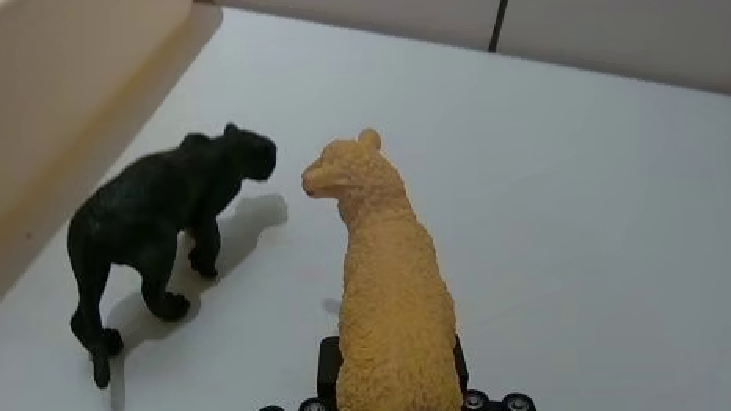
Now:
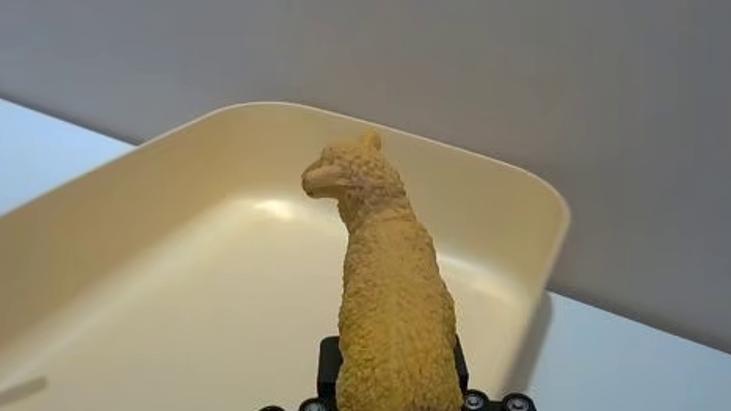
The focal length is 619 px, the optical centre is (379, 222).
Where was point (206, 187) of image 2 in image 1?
out of view
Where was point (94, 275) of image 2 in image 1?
out of view
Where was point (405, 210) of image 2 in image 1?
moved
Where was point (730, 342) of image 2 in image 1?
[402, 24]
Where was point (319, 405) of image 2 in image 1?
on the gripper
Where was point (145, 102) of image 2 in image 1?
out of view
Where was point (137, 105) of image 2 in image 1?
out of view
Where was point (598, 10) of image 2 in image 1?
out of view
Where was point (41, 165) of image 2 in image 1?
out of view
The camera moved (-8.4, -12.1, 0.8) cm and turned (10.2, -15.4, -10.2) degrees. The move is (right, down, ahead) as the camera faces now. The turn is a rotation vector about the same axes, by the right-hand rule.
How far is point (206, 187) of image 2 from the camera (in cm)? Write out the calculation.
Match in image 1: out of view, so can't triangulate
Depth ≈ 43.3 cm
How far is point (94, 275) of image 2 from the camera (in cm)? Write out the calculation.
Match in image 1: out of view, so can't triangulate
Depth ≈ 36.3 cm
